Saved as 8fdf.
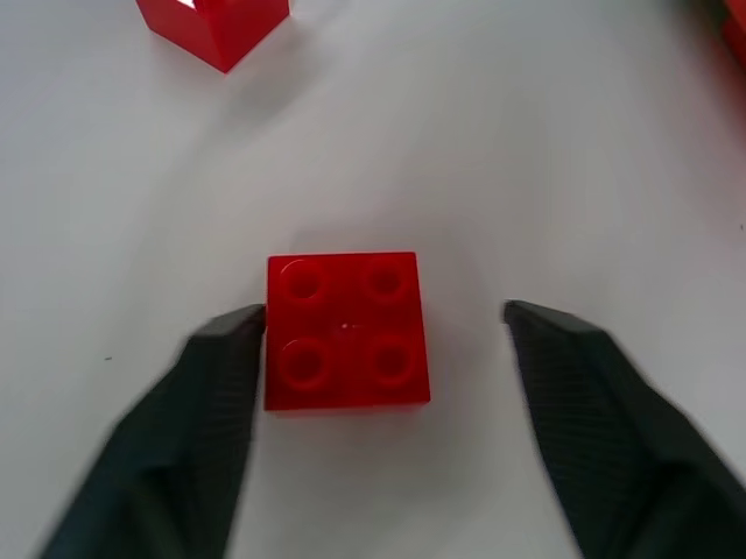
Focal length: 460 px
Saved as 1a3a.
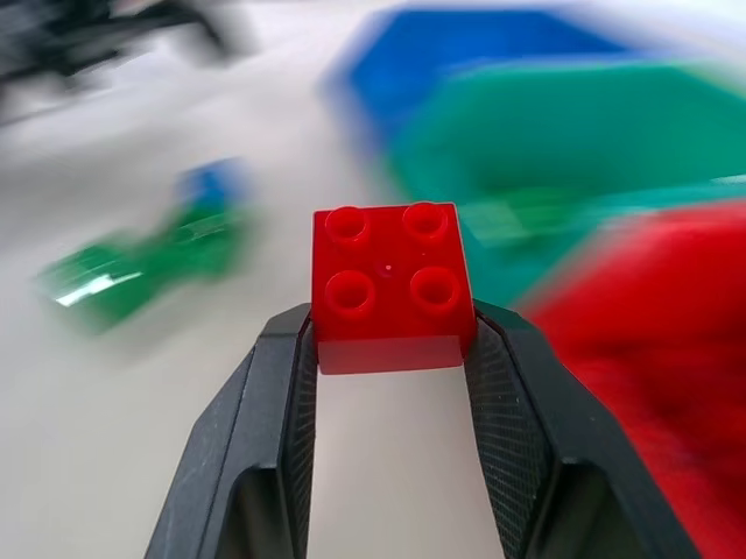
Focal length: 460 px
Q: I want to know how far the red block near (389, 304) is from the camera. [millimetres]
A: 89
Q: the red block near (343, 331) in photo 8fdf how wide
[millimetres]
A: 31
